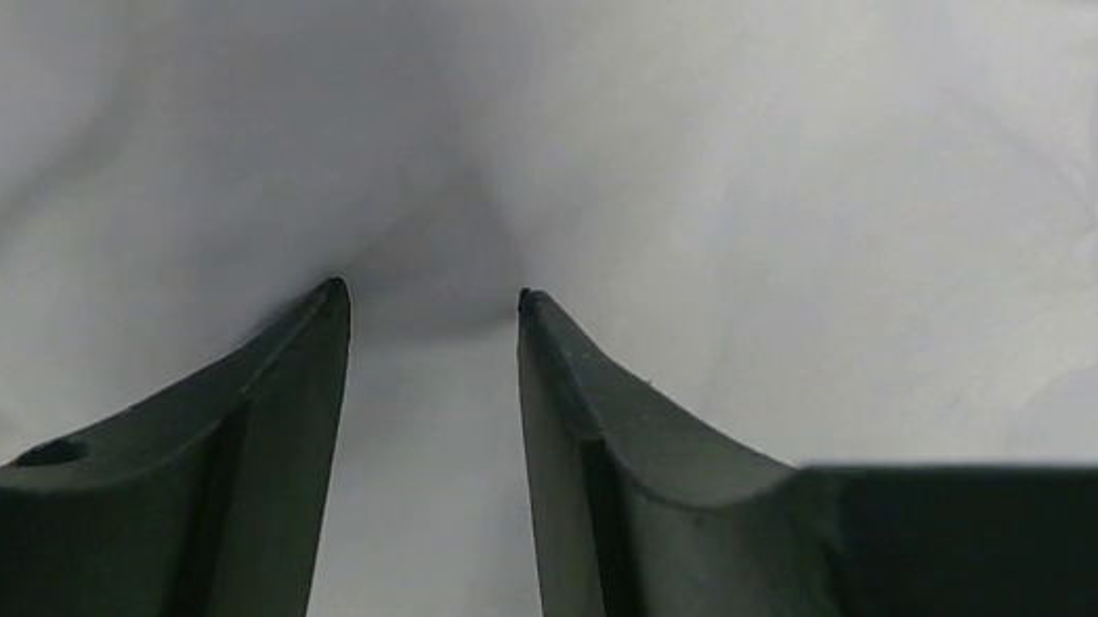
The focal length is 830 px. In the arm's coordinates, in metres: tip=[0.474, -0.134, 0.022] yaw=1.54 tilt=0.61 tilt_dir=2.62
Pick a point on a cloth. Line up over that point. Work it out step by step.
Cloth: at (700, 17)
Where the gripper would land: (415, 282)
Offset right in the picture ≈ 0.056 m
Offset up in the picture ≈ 0.049 m
Picture right, in the arm's axes = (cos(yaw), sin(yaw)) = (cos(1.54), sin(1.54)) = (0.031, 1.000)
Picture up, in the arm's axes = (-sin(yaw), cos(yaw)) = (-1.000, 0.031)
Move = offset right * picture right + offset up * picture up = 0.056 * (0.031, 1.000) + 0.049 * (-1.000, 0.031) = (-0.047, 0.058) m
Goal = tip + move = (0.474, -0.134) + (-0.047, 0.058) = (0.427, -0.076) m
Length of the move = sqrt((-0.047)^2 + 0.058^2) = 0.075 m
Lined up already (within 0.02 m)? 0.075 >= 0.02, so no
